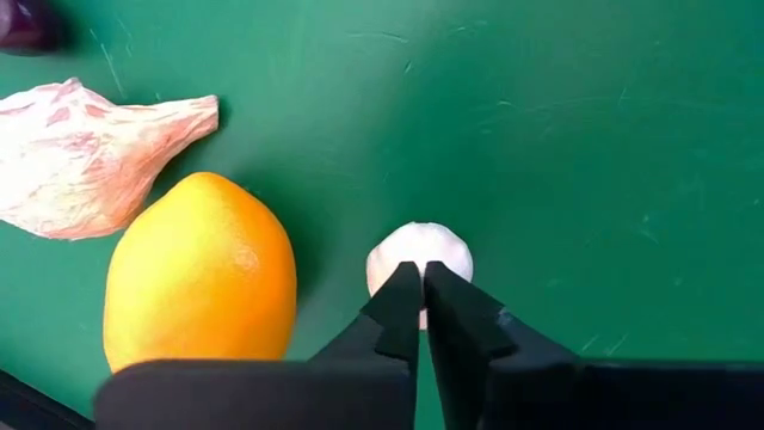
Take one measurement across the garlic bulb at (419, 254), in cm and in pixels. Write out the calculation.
Actual size: about 3.4 cm
Edges: (367, 261), (467, 248)
Size in the image = sqrt((467 - 367)^2 + (261 - 248)^2) = 101 px
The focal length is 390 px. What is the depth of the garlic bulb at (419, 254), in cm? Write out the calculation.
Depth = focal length * actual size / size in the image = 390 * 3.4 / 101 = 13.1 cm
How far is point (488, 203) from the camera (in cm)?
13.4
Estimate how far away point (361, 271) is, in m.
0.147
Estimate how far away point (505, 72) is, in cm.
12.1
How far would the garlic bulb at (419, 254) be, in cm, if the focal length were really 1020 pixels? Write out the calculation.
Depth = focal length * actual size / size in the image = 1020 * 3.4 / 101 = 34.3 cm
